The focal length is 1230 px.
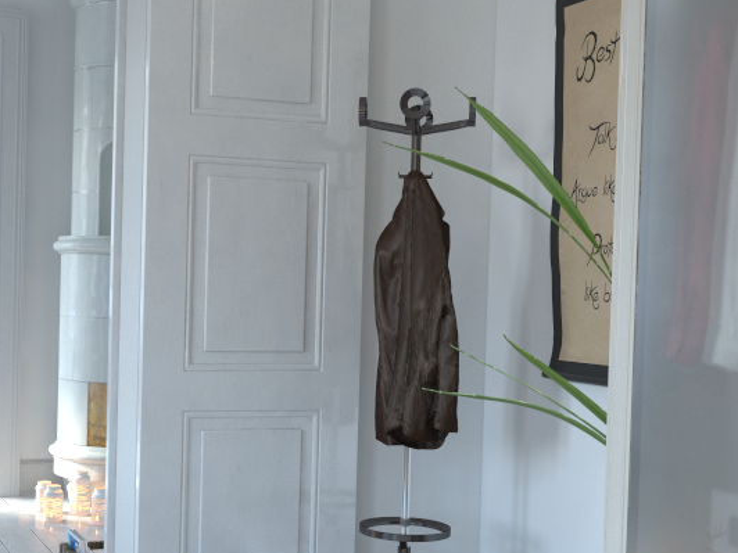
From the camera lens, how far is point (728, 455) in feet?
14.3

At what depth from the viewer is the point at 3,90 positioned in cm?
615

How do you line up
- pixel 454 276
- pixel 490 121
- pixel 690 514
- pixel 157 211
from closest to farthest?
pixel 490 121 < pixel 157 211 < pixel 454 276 < pixel 690 514

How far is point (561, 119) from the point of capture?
11.6 ft

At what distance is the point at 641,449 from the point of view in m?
4.60

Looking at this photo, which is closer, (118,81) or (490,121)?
(490,121)

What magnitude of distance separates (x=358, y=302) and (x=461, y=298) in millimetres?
401

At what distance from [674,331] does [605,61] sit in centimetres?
152

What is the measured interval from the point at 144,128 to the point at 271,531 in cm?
121

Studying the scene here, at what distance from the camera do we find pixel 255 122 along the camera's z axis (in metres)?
3.50

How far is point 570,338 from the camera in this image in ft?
11.5

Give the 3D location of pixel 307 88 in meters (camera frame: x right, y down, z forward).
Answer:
(-0.18, -0.54, 3.56)

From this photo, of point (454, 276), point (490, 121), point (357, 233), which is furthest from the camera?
point (454, 276)

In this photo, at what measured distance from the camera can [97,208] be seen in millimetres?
5935

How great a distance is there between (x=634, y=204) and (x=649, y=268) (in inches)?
107

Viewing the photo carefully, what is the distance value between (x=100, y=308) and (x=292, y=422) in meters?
2.56

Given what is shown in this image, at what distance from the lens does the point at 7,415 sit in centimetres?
616

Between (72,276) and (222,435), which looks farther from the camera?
(72,276)

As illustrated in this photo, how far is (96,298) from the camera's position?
587 centimetres

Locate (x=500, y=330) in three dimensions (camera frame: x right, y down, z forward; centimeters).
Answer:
(40, 17, 385)

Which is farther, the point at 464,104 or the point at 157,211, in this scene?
the point at 464,104

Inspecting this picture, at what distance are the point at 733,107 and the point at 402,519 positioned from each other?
81.4 inches

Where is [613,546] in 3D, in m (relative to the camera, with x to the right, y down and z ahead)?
(0.41, 0.46, 2.11)
